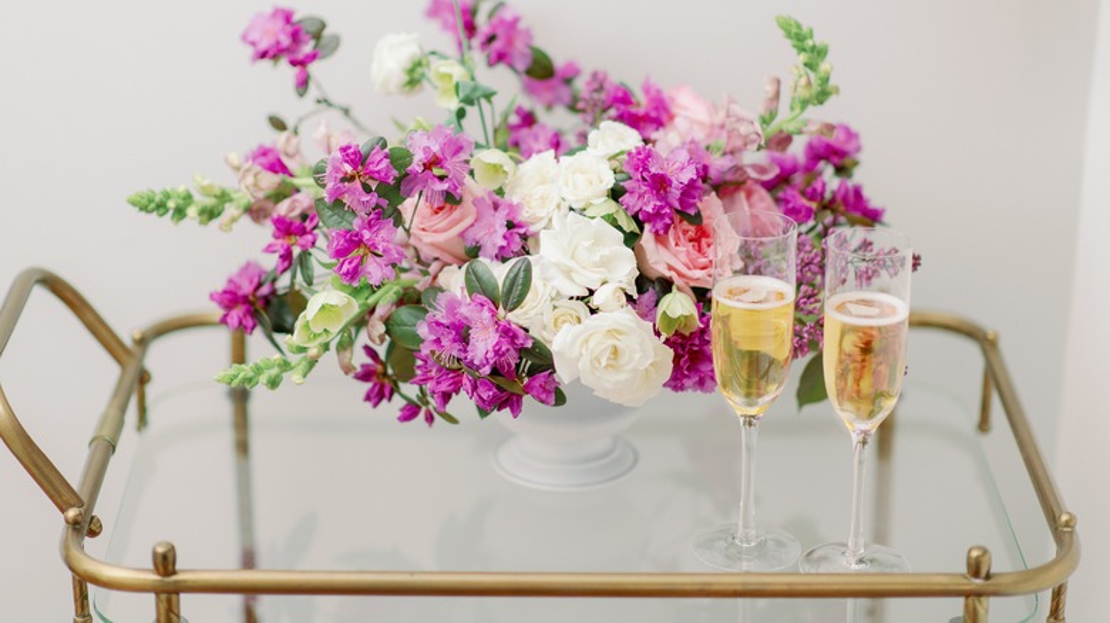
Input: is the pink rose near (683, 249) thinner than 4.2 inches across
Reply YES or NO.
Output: YES
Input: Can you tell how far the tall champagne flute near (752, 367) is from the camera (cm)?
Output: 133.7
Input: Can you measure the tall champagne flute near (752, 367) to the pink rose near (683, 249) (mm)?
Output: 114
